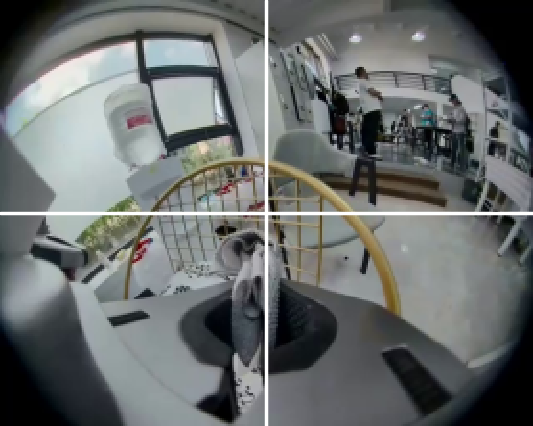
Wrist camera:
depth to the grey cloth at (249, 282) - 7.6 centimeters
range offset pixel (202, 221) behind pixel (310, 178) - 61.4 centimeters
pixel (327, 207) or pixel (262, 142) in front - pixel (327, 207)
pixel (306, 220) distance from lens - 50.8 centimeters
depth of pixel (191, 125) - 109.1 centimeters
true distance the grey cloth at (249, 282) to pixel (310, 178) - 12.4 centimeters
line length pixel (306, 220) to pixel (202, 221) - 61.0 centimeters
